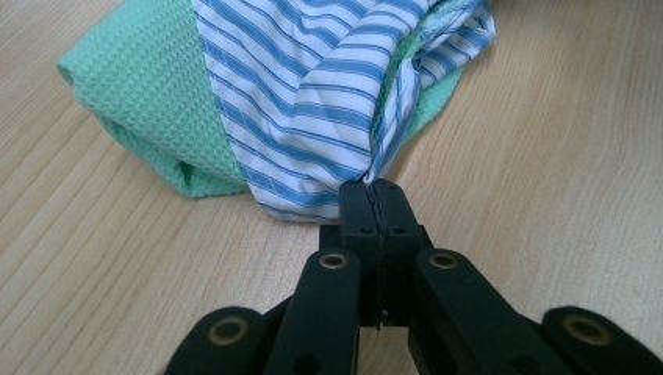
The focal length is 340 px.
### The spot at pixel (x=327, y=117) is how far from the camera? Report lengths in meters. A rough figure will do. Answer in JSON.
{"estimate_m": 0.10}

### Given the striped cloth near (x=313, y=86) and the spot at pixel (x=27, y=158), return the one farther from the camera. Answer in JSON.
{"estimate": "spot at pixel (x=27, y=158)"}

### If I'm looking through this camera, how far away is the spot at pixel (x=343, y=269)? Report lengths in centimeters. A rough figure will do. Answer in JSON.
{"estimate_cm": 7}

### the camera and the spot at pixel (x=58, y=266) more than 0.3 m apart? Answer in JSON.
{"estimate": false}

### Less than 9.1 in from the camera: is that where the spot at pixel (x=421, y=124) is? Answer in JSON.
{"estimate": true}

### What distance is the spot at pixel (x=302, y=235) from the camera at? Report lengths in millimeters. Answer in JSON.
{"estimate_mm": 120}

